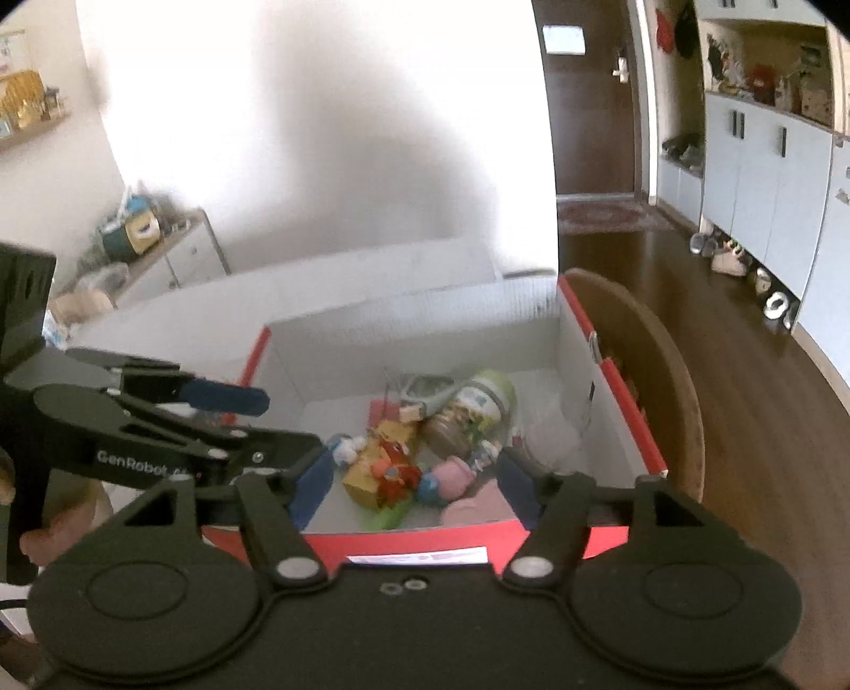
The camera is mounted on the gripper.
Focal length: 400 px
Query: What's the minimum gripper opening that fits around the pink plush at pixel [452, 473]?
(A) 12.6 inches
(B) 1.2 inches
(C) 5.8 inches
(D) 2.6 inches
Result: B
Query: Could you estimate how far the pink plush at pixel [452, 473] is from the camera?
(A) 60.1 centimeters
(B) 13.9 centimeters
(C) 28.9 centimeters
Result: C
